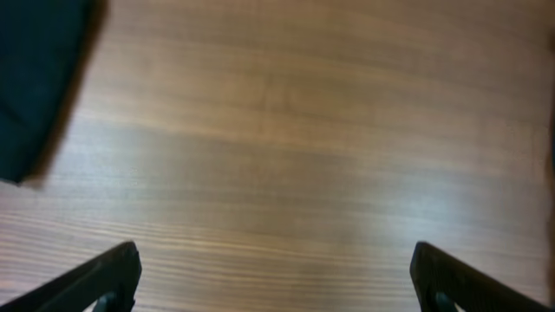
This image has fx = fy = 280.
**Quick one: lateral offset from the jaws to the dark cloth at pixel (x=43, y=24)?
[a] right: 27.6 cm
[b] left: 27.6 cm**
b

**how far forward along the approach axis is the dark cloth relative to the finger tips
[a] 61.5 cm
[b] 29.2 cm**
b

